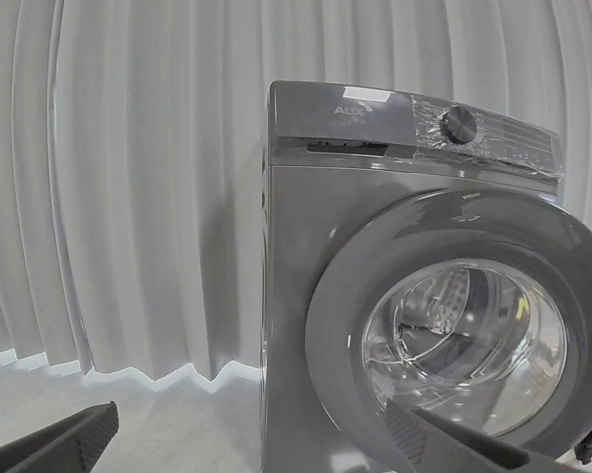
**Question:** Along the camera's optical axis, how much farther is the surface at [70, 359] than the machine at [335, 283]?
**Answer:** 39.3 cm

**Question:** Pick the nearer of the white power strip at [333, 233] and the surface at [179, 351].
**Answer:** no white power strip visible

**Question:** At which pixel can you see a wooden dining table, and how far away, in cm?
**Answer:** no wooden dining table in this image

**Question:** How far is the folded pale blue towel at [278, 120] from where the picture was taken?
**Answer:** folded pale blue towel not visible

